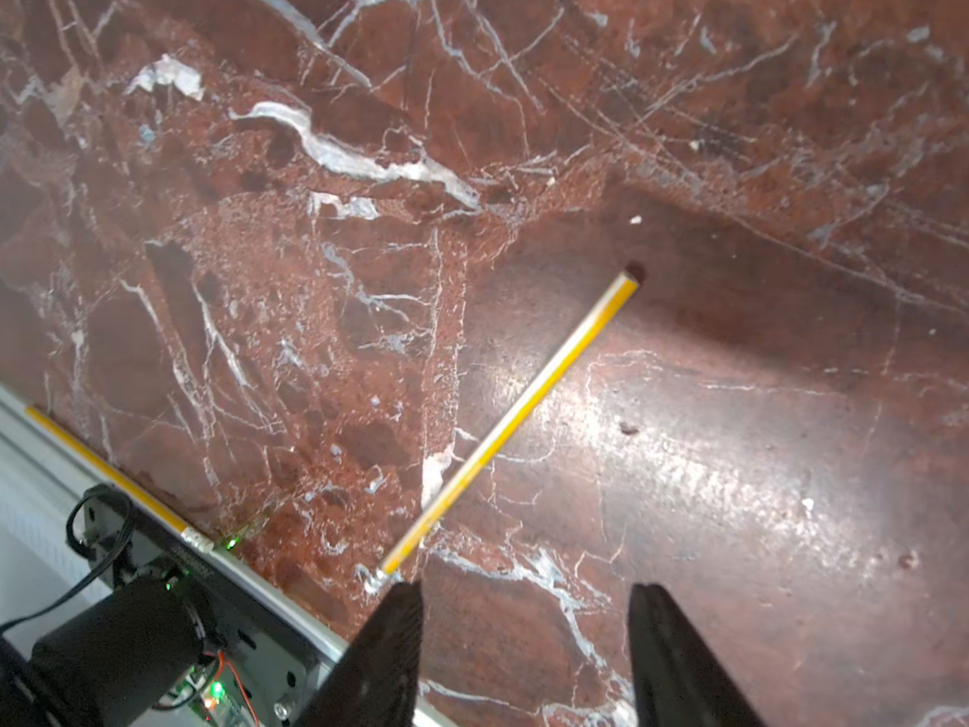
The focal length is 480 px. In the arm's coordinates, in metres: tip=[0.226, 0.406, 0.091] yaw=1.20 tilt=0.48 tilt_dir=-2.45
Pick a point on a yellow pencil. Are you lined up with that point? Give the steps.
Yellow pencil: pixel (626, 284)
Going straight down, the gripper lands at: (623, 431)
Offset right in the picture ~ -0.001 m
Offset up in the picture ~ 0.049 m
Picture right, in the arm's axes = (cos(yaw), sin(yaw)) = (cos(1.20), sin(1.20)) = (0.362, 0.932)
Picture up, in the arm's axes = (-sin(yaw), cos(yaw)) = (-0.932, 0.362)
Move = offset right * picture right + offset up * picture up = -0.001 * (0.362, 0.932) + 0.049 * (-0.932, 0.362) = (-0.046, 0.017) m
Goal = tip + move = (0.226, 0.406) + (-0.046, 0.017) = (0.180, 0.423) m
Distance to move = sqrt((-0.046)**2 + 0.017**2) = 0.049 m
Lined up (within 0.02 m)? 0.049 >= 0.02, so no
